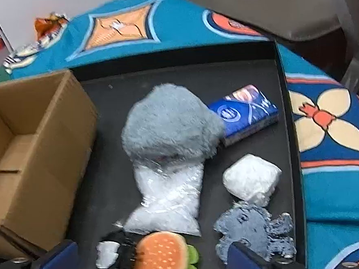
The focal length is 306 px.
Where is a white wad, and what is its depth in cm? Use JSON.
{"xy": [252, 178], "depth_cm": 25.9}
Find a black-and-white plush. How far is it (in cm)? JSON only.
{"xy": [109, 262], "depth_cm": 25.1}
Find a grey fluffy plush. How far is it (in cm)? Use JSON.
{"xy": [170, 127], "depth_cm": 27.2}
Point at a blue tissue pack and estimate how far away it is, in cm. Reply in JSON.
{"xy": [245, 113], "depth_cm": 30.8}
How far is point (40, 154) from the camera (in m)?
0.273
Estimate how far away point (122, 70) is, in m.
0.436
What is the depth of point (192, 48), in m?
0.385
